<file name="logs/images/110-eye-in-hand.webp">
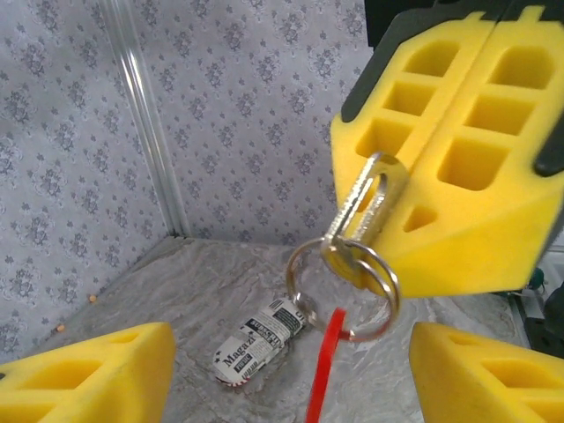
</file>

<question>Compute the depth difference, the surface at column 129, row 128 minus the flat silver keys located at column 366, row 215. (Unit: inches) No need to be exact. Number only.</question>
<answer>28</answer>
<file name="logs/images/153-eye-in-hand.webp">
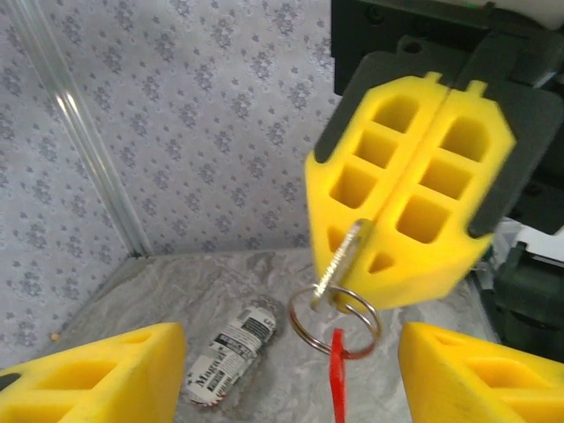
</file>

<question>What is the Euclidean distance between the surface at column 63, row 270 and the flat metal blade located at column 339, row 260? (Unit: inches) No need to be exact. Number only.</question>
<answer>30</answer>
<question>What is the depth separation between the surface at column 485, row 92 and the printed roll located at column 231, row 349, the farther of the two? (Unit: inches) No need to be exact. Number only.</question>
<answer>15</answer>
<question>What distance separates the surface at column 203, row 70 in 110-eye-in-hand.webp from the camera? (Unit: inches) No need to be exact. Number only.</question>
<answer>28</answer>
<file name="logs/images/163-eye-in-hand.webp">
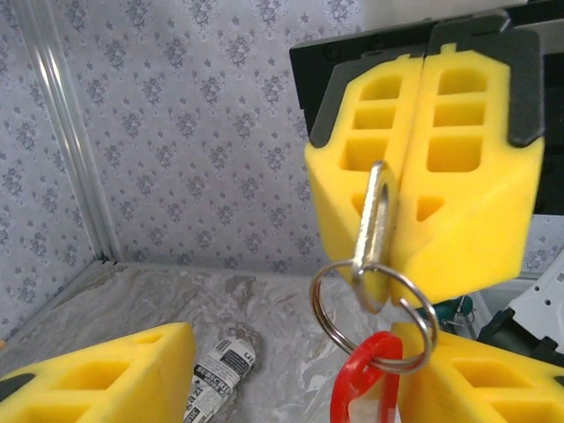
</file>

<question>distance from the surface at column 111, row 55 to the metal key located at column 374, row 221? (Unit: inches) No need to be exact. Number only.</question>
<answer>29</answer>
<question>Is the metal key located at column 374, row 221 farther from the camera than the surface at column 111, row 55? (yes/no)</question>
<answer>No.</answer>
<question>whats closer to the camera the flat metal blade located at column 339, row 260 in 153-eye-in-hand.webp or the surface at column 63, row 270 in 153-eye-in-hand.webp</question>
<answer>flat metal blade located at column 339, row 260 in 153-eye-in-hand.webp</answer>
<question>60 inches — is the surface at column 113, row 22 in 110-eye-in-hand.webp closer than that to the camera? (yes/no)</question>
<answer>Yes.</answer>
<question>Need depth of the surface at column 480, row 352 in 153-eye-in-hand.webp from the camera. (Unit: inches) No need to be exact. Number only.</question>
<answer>3</answer>
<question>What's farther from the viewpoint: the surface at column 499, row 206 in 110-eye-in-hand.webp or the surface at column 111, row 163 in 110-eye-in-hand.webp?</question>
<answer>surface at column 111, row 163 in 110-eye-in-hand.webp</answer>
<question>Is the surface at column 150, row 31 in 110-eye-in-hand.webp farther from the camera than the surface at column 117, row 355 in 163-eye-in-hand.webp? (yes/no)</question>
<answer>Yes.</answer>
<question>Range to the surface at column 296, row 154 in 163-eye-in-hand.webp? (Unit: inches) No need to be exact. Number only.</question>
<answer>26</answer>
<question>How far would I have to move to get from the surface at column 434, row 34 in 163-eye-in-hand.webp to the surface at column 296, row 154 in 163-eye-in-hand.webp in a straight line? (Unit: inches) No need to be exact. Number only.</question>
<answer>23</answer>
